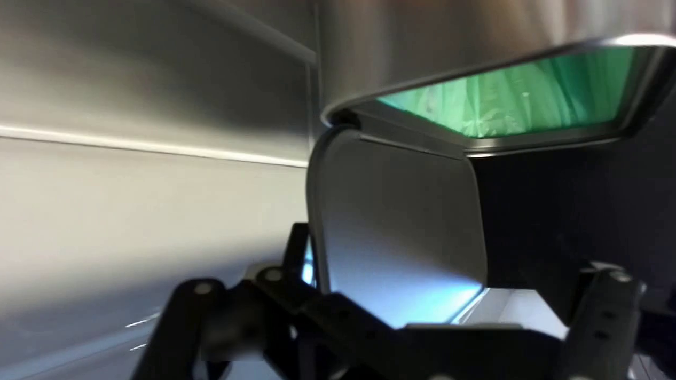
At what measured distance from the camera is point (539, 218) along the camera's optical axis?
0.321 metres

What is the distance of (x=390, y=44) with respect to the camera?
0.412 feet

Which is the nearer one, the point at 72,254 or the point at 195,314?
the point at 195,314

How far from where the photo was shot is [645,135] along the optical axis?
0.915 ft

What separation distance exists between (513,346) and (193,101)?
22.7 cm

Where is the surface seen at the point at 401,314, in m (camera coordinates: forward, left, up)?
(0.195, -0.032, -0.062)

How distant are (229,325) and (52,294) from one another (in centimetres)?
12.5

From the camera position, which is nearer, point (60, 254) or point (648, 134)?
point (60, 254)

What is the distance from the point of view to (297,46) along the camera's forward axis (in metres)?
0.326

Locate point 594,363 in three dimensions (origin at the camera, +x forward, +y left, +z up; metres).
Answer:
(0.072, -0.048, -0.032)

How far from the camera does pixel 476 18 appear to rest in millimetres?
110

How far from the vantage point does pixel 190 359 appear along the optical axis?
0.267 feet

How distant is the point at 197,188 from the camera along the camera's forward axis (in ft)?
0.835

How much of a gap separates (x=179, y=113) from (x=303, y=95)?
0.133 metres

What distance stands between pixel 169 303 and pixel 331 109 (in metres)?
0.088

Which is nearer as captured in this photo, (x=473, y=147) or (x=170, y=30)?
(x=170, y=30)

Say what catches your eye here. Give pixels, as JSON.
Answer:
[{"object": "green liner", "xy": [520, 94]}]

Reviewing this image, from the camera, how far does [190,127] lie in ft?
0.815
